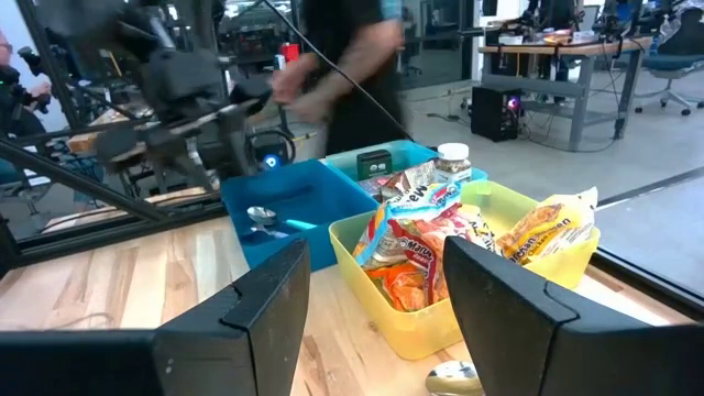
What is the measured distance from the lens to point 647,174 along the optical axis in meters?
2.470

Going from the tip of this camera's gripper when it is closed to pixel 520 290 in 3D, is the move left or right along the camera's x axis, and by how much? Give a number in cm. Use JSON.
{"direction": "right", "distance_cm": 2.3}

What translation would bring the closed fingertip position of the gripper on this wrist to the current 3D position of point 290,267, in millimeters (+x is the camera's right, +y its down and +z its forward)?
(-24, -2, -25)

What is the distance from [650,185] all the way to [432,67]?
3807 mm

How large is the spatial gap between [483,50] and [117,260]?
12.168ft

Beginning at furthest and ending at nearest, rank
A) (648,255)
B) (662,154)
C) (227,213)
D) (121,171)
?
(662,154)
(648,255)
(227,213)
(121,171)

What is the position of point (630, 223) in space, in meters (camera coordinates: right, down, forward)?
(1.549, 0.156, 1.950)

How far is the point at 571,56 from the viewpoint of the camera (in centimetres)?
297.1

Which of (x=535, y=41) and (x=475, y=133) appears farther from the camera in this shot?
(x=475, y=133)

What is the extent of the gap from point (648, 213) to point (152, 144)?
254.4 centimetres

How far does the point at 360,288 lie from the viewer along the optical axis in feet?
1.273

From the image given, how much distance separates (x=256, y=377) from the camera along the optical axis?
0.062 m

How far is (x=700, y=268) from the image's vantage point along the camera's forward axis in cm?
158.2

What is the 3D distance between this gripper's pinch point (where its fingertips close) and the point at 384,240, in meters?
0.263

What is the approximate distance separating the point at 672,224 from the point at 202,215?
2369 mm

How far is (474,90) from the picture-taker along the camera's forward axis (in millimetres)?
3508

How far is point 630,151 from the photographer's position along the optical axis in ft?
9.456

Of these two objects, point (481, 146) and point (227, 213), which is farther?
point (481, 146)

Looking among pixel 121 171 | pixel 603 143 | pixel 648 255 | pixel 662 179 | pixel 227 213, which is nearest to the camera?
pixel 121 171

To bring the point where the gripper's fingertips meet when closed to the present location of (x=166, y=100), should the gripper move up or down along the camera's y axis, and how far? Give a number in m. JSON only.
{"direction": "up", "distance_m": 0.111}

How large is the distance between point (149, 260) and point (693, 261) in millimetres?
2188

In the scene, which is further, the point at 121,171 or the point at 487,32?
the point at 487,32

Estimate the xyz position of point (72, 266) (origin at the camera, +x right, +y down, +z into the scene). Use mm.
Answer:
(-423, 109, 540)

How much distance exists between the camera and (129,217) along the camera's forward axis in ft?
2.063

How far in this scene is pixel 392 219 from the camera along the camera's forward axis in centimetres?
34.7

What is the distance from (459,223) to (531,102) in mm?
3592

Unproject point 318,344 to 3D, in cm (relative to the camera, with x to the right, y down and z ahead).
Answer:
(-3.2, 15.2, 36.4)
